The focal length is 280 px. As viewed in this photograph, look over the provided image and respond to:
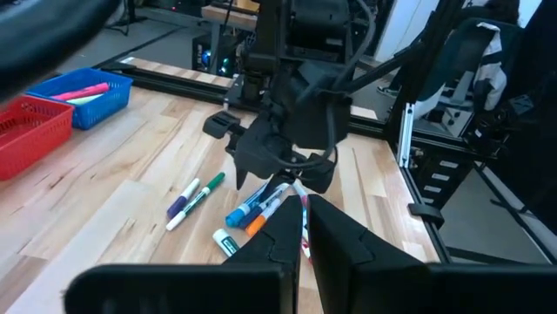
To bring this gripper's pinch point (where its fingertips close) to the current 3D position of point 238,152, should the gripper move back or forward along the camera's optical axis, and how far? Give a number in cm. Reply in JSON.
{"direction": "forward", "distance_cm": 20.9}

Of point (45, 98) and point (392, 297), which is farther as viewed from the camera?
point (45, 98)

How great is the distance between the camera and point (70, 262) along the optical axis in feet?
1.026

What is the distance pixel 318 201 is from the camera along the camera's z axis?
0.100 m

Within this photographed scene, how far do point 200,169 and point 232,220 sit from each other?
0.139 meters

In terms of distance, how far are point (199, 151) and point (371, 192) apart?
33.2 cm

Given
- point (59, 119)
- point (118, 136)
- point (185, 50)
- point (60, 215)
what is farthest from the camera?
point (185, 50)

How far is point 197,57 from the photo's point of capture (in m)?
2.489

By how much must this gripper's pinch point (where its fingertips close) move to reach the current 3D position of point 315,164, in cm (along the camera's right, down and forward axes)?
(3.0, -1.4, 21.1)

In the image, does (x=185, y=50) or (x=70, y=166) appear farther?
(x=185, y=50)

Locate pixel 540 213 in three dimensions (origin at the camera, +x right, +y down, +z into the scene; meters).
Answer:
(1.893, 0.388, 2.026)

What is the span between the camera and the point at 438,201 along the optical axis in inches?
31.14

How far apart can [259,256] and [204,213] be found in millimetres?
370

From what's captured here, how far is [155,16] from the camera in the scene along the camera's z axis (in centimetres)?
438.4

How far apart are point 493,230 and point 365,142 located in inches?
71.65

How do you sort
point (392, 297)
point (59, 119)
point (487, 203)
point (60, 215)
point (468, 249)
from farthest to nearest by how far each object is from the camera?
point (487, 203) > point (468, 249) > point (59, 119) > point (60, 215) > point (392, 297)

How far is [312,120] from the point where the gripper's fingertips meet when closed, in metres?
0.170

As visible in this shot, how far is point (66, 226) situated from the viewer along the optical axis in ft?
1.143

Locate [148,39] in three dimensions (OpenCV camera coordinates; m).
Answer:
(-1.706, -1.549, 3.615)

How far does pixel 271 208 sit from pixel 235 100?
0.347m

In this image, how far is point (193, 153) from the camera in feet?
1.707

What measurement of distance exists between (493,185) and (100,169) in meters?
2.927

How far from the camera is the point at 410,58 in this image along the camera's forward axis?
0.601 meters

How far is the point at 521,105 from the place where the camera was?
2.103 ft

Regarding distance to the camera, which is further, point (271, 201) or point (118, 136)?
point (118, 136)

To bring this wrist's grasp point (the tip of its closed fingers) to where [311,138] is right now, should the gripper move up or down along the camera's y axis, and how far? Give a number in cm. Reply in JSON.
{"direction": "up", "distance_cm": 4.0}

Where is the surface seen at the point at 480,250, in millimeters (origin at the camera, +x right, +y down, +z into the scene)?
(1238, 561, 1721)
